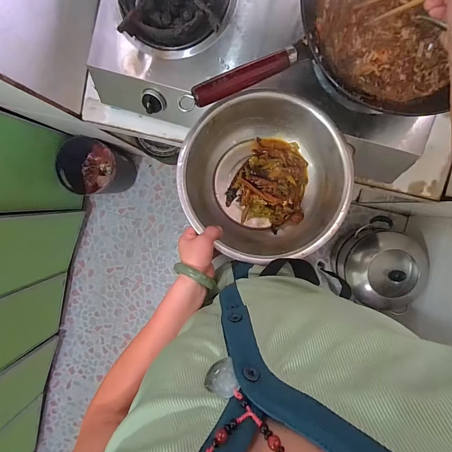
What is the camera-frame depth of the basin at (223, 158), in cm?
51.3
